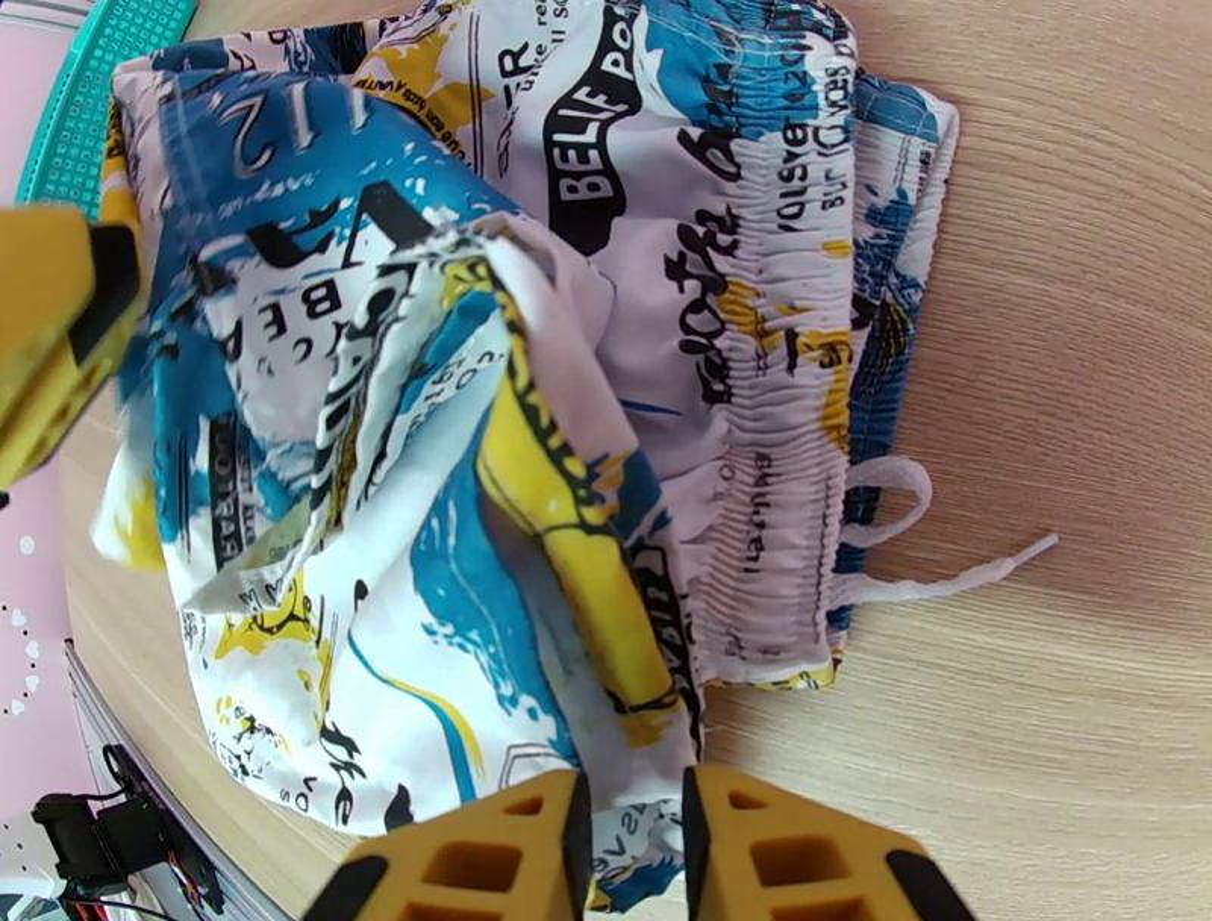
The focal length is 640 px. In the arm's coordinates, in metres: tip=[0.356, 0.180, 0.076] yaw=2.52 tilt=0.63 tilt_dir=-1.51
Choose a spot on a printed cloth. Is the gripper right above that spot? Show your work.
Printed cloth: at (520, 353)
Where the gripper would land: (659, 776)
Gap right in the picture ≈ -0.010 m
Gap up in the picture ≈ 0.065 m
Picture right, in the arm's axes = (cos(yaw), sin(yaw)) = (cos(2.52), sin(2.52)) = (-0.813, 0.582)
Picture up, in the arm's axes = (-sin(yaw), cos(yaw)) = (-0.582, -0.813)
Move = gap right * picture right + gap up * picture up = -0.010 * (-0.813, 0.582) + 0.065 * (-0.582, -0.813) = (-0.030, -0.059) m
New position = tip + move = (0.356, 0.180) + (-0.030, -0.059) = (0.326, 0.121) m
Distance to move = sqrt((-0.030)^2 + (-0.059)^2) = 0.066 m
Lined up (within 0.02 m)? 0.066 >= 0.02, so no
